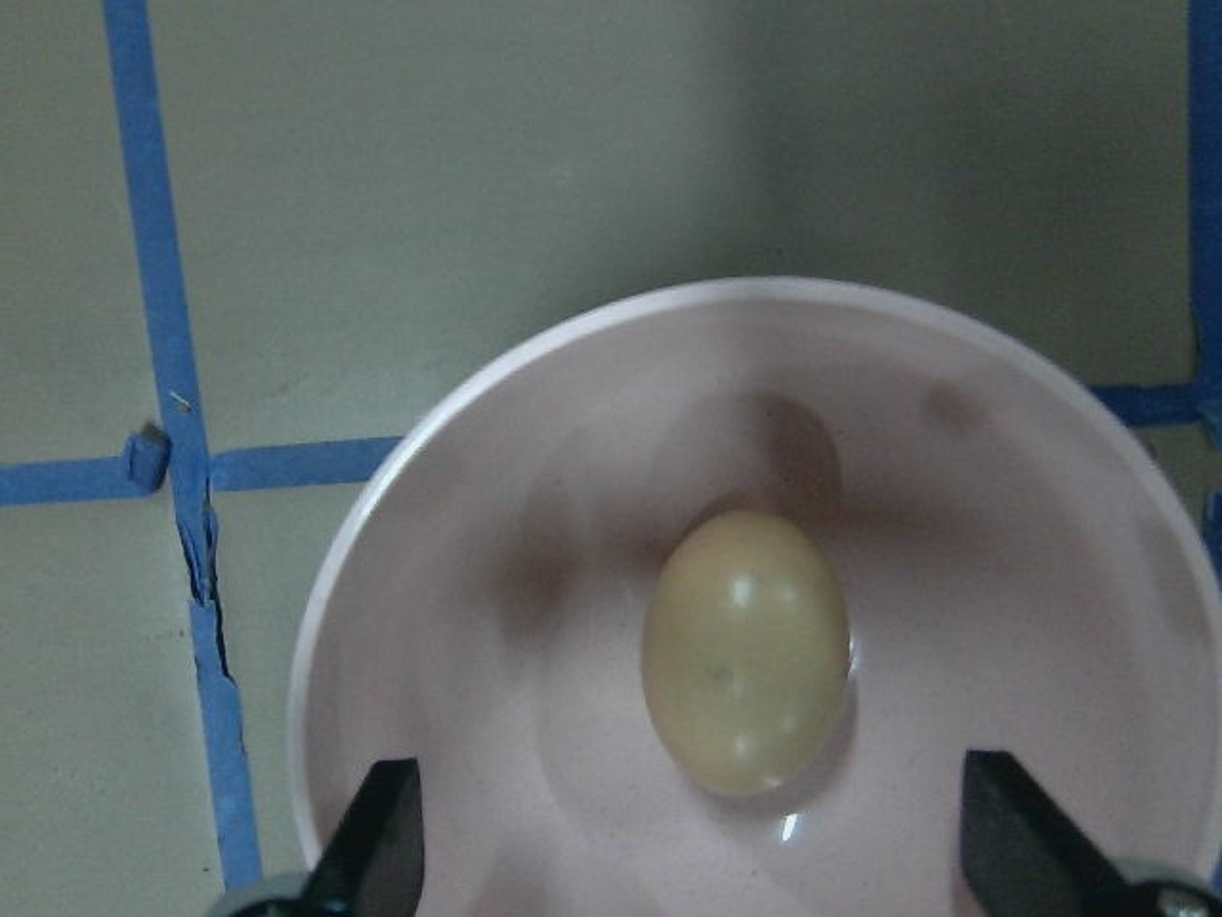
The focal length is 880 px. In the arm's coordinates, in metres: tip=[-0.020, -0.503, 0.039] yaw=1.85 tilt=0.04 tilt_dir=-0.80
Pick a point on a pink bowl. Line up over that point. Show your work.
Pink bowl: at (1020, 562)
Going straight down, the gripper lands at: (681, 747)
Error right in the image ~ 0.067 m
Error up in the image ~ 0.035 m
Image right, in the arm's axes = (cos(yaw), sin(yaw)) = (cos(1.85), sin(1.85)) = (-0.276, 0.961)
Image up, in the arm's axes = (-sin(yaw), cos(yaw)) = (-0.961, -0.276)
Move = error right * image right + error up * image up = 0.067 * (-0.276, 0.961) + 0.035 * (-0.961, -0.276) = (-0.052, 0.055) m
Goal = tip + move = (-0.020, -0.503) + (-0.052, 0.055) = (-0.072, -0.448) m
Distance to move = sqrt((-0.052)**2 + 0.055**2) = 0.076 m
Lined up to begin with (within 0.02 m)? 0.076 >= 0.02, so no
